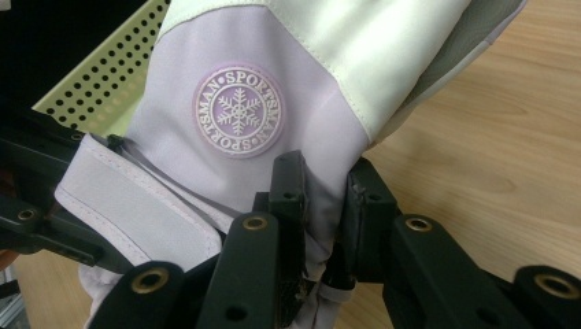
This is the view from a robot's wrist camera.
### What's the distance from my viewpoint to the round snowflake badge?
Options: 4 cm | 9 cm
9 cm

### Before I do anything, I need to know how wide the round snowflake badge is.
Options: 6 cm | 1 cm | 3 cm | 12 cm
3 cm

